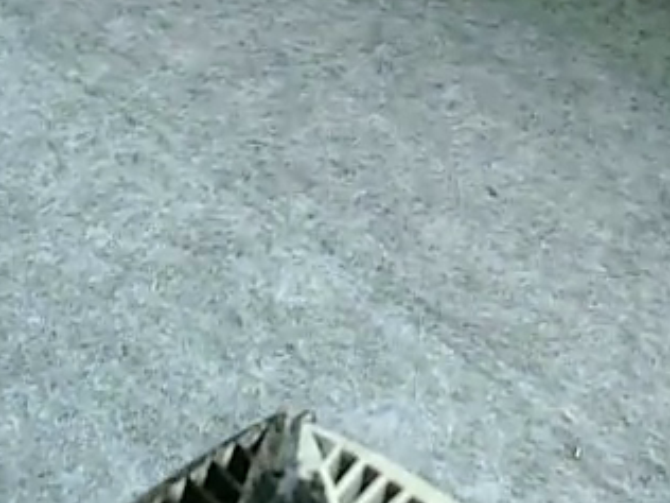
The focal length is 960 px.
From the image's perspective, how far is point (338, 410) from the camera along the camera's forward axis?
0.237 meters

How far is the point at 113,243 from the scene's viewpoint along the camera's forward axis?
0.875ft

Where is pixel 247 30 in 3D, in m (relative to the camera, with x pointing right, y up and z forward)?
(-0.030, 0.076, 0.334)

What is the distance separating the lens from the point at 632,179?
0.990 ft

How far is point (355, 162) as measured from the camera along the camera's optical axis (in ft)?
0.972

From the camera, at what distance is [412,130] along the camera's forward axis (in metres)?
0.308

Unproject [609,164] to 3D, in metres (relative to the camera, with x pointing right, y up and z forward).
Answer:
(0.087, 0.028, 0.305)

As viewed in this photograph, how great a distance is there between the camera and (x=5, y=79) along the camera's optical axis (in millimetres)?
307

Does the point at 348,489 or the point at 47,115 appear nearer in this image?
the point at 348,489

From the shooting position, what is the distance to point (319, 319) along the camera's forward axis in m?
0.255

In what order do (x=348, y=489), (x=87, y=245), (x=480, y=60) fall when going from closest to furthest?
(x=348, y=489), (x=87, y=245), (x=480, y=60)

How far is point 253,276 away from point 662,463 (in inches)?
4.59

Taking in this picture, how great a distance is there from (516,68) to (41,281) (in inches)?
6.89

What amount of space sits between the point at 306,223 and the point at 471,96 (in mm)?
82

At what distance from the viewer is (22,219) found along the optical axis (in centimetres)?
26.9

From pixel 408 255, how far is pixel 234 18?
4.68 inches

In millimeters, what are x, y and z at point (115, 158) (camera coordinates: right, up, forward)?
(-66, 28, 289)

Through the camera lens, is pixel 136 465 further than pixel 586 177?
No

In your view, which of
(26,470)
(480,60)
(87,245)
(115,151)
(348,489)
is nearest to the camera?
(348,489)

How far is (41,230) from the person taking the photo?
10.54 inches

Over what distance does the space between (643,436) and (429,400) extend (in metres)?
0.055

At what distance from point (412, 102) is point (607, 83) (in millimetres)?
70

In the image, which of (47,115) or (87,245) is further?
(47,115)
